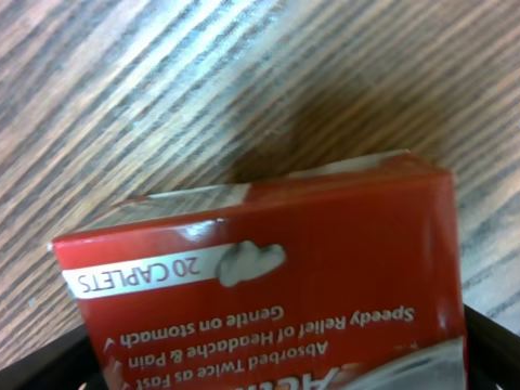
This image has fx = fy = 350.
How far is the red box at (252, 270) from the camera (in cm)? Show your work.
Actual span: about 6.6 cm
Endpoints: (61, 270), (458, 270)
Span in the image = 458 - 61 = 397 px
Depth = focal length * actual span / span in the image = 350 * 6.6 / 397 = 5.8 cm
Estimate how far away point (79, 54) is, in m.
0.080
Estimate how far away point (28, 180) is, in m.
0.088
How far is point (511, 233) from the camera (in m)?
0.091
